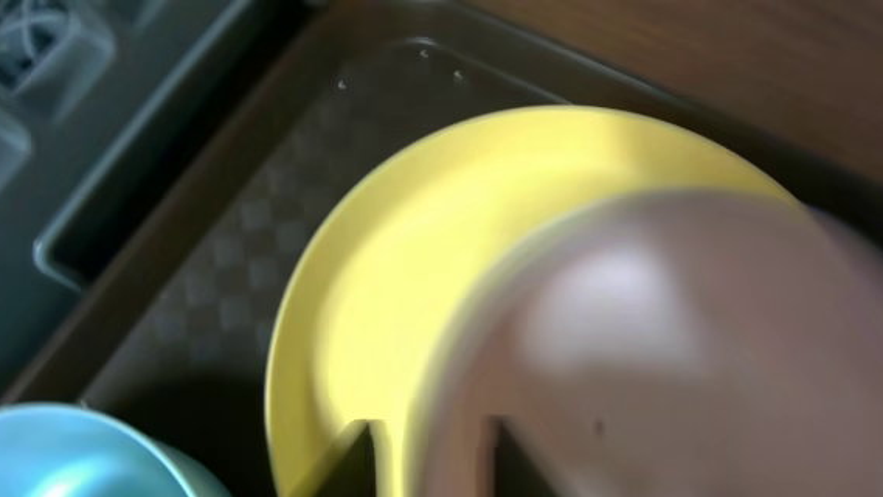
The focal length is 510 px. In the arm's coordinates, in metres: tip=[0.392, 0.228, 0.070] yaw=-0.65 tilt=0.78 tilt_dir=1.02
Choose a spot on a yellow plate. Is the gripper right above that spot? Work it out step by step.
Yellow plate: at (526, 163)
Going straight down, the gripper lands at: (445, 460)
Error right in the picture ≈ 0.030 m
Error up in the picture ≈ 0.099 m
Picture right, in the arm's axes = (cos(yaw), sin(yaw)) = (cos(-0.65), sin(-0.65)) = (0.796, -0.605)
Picture up, in the arm's axes = (-sin(yaw), cos(yaw)) = (0.605, 0.796)
Move = error right × picture right + error up × picture up = 0.030 × (0.796, -0.605) + 0.099 × (0.605, 0.796) = (0.084, 0.061) m
Target = tip + move = (0.392, 0.228) + (0.084, 0.061) = (0.476, 0.289) m
Distance to move = √(0.084² + 0.061²) = 0.104 m
Lined up (within 0.02 m)? 0.104 ≥ 0.02, so no
